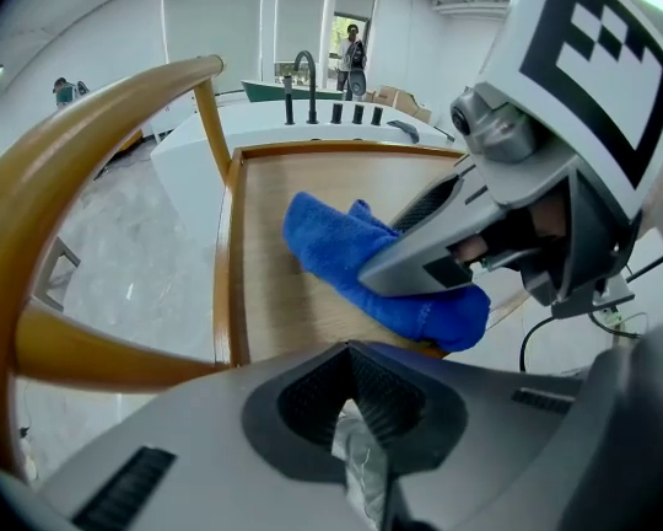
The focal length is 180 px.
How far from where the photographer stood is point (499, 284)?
161mm

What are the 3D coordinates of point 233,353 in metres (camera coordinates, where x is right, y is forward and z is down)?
(-0.064, 0.110, 0.058)

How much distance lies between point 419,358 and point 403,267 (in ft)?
0.149

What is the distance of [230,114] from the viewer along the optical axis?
29.26 inches

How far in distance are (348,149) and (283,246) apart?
197 millimetres

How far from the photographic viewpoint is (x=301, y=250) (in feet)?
0.437

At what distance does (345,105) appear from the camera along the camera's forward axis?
0.944m

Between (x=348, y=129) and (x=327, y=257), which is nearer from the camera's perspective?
(x=327, y=257)

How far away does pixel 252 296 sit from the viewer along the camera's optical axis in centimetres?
14.0

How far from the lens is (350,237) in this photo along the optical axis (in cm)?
12.0

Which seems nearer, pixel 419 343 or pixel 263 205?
pixel 419 343

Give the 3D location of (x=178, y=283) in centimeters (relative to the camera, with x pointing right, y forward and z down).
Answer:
(-79.6, 83.0, 10.3)

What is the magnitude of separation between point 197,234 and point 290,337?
1.035m

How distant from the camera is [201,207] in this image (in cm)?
76.6

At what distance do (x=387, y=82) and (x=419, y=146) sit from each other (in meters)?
3.905

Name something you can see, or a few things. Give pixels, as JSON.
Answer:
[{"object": "whitish scrap", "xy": [356, 467]}]

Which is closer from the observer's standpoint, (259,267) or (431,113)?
(259,267)

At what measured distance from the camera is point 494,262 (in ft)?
0.218
